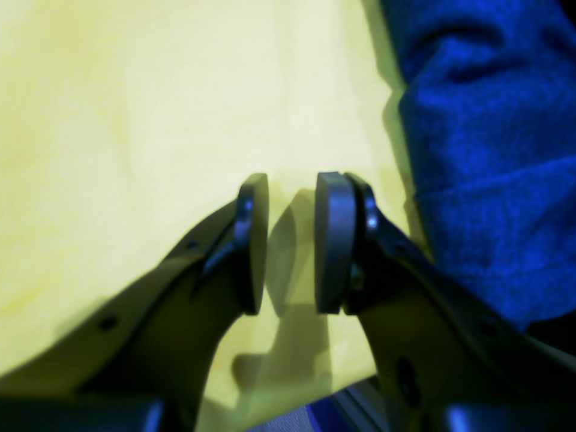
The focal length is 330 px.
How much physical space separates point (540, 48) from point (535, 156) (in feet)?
0.143

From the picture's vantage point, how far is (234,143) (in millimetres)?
122

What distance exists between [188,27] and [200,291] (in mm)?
96

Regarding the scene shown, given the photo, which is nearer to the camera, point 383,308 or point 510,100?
point 383,308

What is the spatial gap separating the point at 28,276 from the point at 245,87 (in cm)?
9.7

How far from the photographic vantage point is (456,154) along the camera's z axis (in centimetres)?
11.8

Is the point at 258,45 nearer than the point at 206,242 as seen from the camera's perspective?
No

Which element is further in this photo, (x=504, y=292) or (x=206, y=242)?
(x=504, y=292)

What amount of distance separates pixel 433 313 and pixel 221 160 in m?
0.088

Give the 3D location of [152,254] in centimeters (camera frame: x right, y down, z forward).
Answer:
(-4.7, 1.3, 11.7)

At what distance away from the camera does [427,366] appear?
66 millimetres

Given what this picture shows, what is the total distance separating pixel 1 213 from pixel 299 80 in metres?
0.111

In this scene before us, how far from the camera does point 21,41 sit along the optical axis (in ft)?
0.360

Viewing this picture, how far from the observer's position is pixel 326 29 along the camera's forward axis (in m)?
0.129

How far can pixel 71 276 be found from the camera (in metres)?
0.112

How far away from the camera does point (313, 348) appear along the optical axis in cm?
12.6

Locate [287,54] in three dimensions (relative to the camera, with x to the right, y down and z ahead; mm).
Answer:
(0, -62, 126)

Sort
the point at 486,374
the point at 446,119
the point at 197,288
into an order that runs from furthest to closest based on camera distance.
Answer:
the point at 446,119
the point at 197,288
the point at 486,374

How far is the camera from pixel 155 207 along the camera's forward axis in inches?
4.61

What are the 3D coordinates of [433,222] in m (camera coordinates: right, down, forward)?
(0.057, 0.002, 0.125)

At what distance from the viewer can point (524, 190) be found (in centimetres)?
11.8

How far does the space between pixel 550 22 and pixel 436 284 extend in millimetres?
131

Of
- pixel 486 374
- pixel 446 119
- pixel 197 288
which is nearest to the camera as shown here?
pixel 486 374
